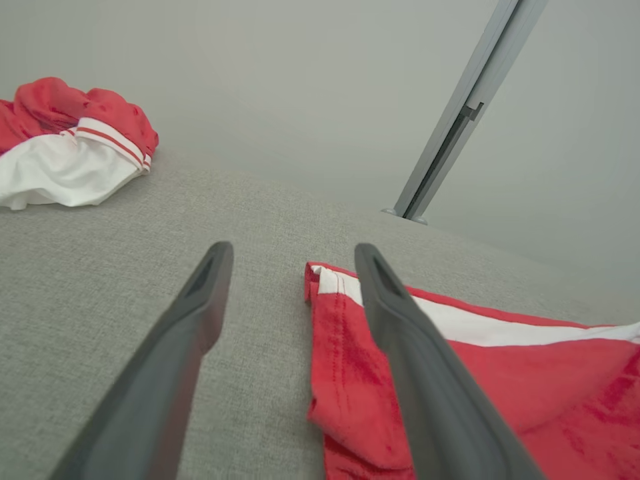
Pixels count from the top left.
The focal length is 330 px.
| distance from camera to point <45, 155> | 0.248 m |
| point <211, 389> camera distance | 0.175 m |
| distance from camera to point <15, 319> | 0.170 m |
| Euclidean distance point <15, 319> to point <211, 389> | 0.118 m |
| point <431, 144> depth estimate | 0.656 m |
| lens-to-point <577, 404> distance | 0.237 m |
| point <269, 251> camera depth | 0.278 m |
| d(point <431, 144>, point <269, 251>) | 0.504 m |
